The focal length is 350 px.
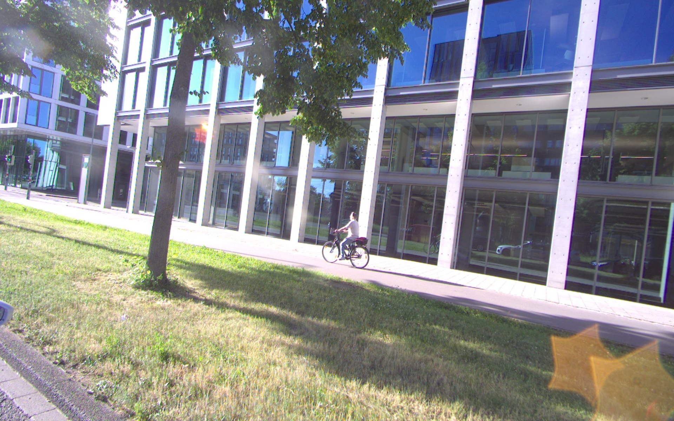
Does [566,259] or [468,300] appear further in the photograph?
[566,259]

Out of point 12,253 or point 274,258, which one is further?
point 274,258

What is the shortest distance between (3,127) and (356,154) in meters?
41.7

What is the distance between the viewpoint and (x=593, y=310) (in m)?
8.77

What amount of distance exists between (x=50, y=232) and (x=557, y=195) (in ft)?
56.2

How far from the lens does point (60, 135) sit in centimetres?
4068

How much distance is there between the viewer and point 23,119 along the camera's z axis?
3836 centimetres

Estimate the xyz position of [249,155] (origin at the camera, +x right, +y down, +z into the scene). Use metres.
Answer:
(-5.02, -3.46, 19.44)

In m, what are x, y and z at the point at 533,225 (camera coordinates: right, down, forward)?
(7.79, 0.21, 13.85)

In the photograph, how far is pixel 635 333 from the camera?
22.9 feet

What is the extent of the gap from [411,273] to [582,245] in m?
7.00

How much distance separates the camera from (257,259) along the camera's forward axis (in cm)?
1064

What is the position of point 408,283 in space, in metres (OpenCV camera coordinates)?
(1.91, 1.68, 9.52)

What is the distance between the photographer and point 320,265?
11054mm

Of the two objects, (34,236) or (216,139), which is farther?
(216,139)

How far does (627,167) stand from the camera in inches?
838

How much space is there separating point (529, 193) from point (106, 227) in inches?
678

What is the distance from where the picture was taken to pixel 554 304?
8.95 metres

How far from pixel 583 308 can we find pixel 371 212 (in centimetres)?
857

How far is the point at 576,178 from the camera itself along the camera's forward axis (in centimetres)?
1152

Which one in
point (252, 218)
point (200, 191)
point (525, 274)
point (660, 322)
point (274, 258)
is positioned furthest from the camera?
point (200, 191)

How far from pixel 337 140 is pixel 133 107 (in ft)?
88.2

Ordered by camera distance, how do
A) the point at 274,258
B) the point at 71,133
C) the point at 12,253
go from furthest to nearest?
the point at 71,133 → the point at 274,258 → the point at 12,253
